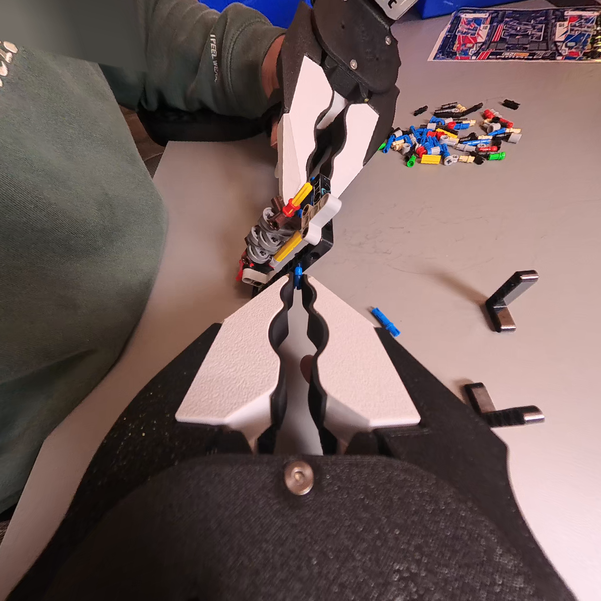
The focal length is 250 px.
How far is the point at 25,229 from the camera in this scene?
0.497 feet

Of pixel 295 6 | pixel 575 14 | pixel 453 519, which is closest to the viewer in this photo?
pixel 453 519

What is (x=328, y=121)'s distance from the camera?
20.1cm

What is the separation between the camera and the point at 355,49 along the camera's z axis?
0.559 ft

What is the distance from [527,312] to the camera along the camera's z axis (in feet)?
0.541

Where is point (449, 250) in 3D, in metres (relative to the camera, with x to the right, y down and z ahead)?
(0.116, -0.039, 0.197)

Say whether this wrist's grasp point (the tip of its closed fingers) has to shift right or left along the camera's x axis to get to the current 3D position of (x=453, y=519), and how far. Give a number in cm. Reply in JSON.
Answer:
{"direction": "right", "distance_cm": 2.7}

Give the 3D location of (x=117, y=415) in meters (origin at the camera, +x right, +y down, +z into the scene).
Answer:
(-0.124, 0.078, 0.171)

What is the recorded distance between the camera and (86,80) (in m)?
0.201

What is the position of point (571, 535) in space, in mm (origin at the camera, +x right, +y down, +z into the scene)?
(123, 107, 114)

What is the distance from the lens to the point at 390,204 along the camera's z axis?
0.751 feet

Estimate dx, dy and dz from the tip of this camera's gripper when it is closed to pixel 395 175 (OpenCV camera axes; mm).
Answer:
(93, -107, 93)

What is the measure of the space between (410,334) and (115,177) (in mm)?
267

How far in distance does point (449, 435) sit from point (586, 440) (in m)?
0.137

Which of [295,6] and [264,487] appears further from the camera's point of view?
[295,6]

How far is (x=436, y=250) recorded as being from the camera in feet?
0.650

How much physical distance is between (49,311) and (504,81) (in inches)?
19.50

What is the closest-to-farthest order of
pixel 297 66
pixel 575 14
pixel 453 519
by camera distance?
pixel 453 519, pixel 297 66, pixel 575 14

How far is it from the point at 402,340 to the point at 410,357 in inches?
3.67

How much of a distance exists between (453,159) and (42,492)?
0.402m

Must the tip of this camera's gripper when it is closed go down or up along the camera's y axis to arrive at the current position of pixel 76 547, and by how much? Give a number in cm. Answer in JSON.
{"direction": "down", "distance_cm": 5.7}

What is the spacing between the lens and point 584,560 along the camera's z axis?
0.110 meters

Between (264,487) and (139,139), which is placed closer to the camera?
(264,487)

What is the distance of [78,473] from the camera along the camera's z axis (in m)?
0.157

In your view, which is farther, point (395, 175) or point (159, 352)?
point (395, 175)

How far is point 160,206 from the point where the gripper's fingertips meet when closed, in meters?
0.194

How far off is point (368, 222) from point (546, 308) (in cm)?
13.7
